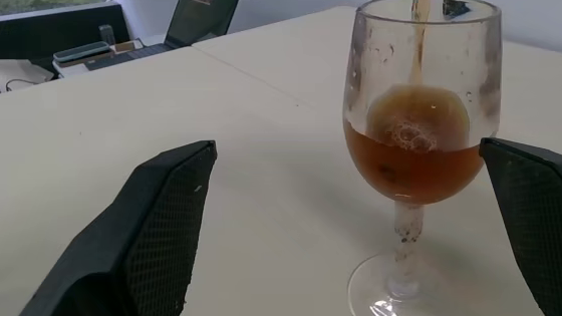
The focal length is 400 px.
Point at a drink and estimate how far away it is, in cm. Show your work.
Pixel: (412, 154)
Opposite edges: (360, 172), (467, 118)
Span in pixels = √((467 - 360)² + (172 - 118)²) = 120 px
True span ≈ 5.3 cm
Depth = focal length × true span / span in pixels = 400 × 5.3 / 120 = 17.7 cm
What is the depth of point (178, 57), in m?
0.648
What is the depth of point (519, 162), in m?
0.086
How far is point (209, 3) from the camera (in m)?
1.014
